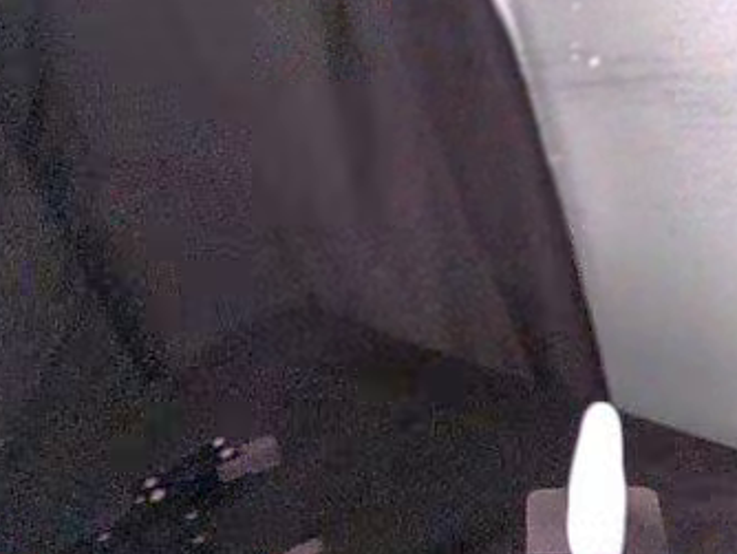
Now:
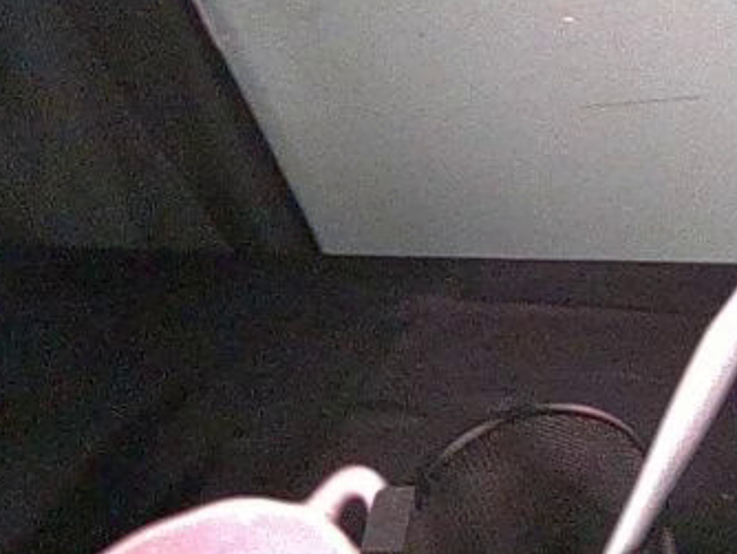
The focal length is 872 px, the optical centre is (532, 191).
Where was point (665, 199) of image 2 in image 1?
out of view
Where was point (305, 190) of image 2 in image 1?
[598, 305]
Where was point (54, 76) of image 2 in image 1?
[405, 168]
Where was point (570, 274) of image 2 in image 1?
out of view
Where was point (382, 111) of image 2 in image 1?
[693, 252]
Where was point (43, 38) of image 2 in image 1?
[403, 134]
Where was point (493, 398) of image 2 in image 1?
out of view
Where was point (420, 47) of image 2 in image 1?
out of view
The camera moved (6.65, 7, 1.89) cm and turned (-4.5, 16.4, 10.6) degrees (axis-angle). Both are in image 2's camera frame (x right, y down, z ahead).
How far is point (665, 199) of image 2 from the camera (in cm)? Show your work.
Same point in image 1: out of view, so can't triangulate
Depth ~ 88.4 cm
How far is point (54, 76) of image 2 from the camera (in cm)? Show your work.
Same point in image 1: (405, 168)
Lens distortion: small
Corrected for the turn = (405, 168) rotated by (4.5, -16.4, -10.6) degrees = (122, 145)
Disparity in y = 145 - 76 = 69 px
Pixels from centre = 145 - 191 = -46 px
Depth = (focal length * move down - pixels from centre * move ahead) / disparity = (872 * 7 - (-46) * 1.89) / 69 = (6104 - (-86.94)) / 69 = 6190.94 / 69 = 89.7 cm
